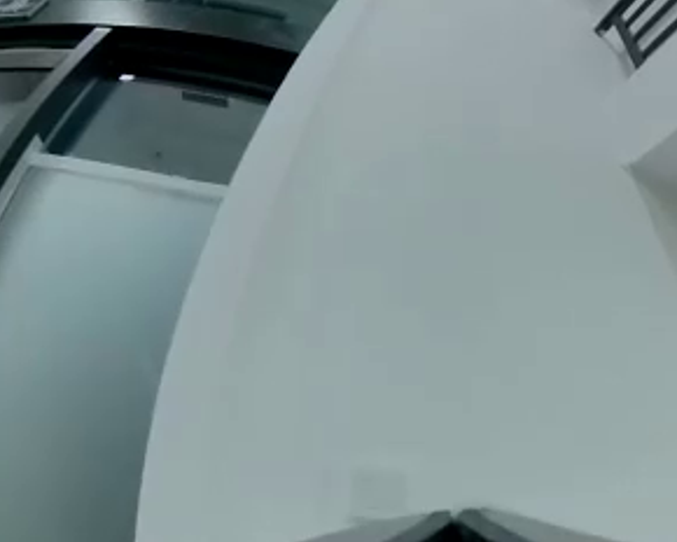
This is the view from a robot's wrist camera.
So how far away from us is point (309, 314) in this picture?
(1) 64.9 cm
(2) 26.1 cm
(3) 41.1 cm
1
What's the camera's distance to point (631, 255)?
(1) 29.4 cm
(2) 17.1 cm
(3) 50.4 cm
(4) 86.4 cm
4
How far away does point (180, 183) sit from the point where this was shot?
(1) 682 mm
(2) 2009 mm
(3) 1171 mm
3
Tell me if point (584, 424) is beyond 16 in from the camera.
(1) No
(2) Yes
2
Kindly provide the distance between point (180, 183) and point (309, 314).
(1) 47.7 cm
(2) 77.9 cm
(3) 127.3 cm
2
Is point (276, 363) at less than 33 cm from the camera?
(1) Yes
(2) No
2
